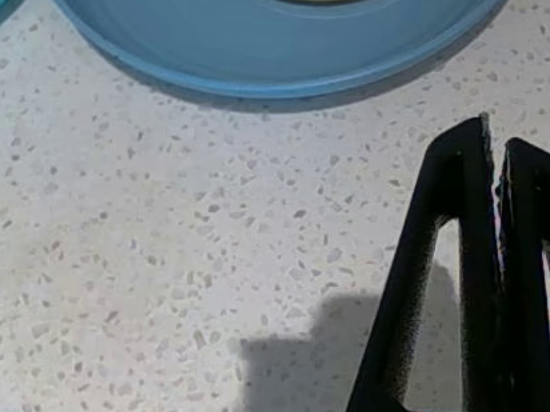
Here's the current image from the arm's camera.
Q: Roughly how far is the surface at (215, 324) from the grey-blue plate at (147, 7) in the actual scene?
1) 12.8 cm
2) 18.4 cm
A: 1
Q: How far does the camera sit from the grey-blue plate at (147, 7)?
1) 33.5 cm
2) 56.0 cm
A: 1
Q: Does the surface at (215, 324) lie beyond 20 cm of the camera?
1) No
2) Yes
A: 2
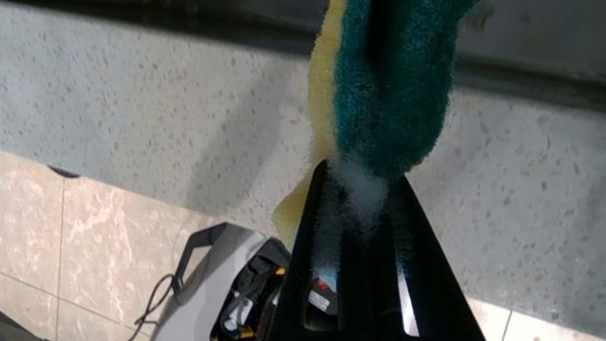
Q: Roughly how far is the surface at (177, 304) from the sponge at (405, 44) in the actual scene?
1) 114.0 cm
2) 56.5 cm
A: 1
Q: How far does the camera sit from the sponge at (405, 44)?
1) 5.5 cm
2) 9.4 cm
A: 2
Q: Does the surface at (451, 130) lie beyond 11 cm of the camera?
1) Yes
2) No
A: 1
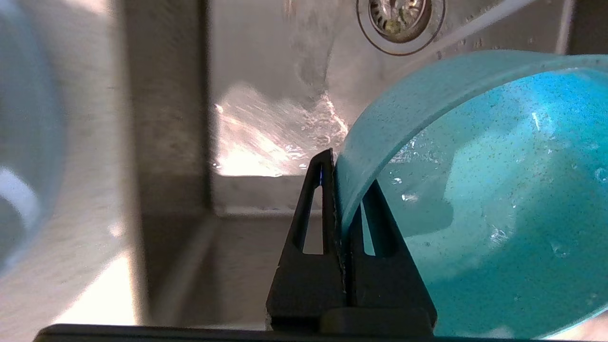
Q: Roughly how far is the wet bowl at (475, 190) from the surface at (451, 268) in the actual scene?
1) 4.1 cm
2) 2.0 cm
A: 1
Q: How far does the camera sit from the surface at (30, 17)?
1) 6.8 cm
2) 3.3 cm
3) 1.6 cm
4) 14.1 cm
A: 4
Q: Does the wet bowl at (475, 190) lie beyond 20 cm of the camera?
1) No
2) Yes
A: 1
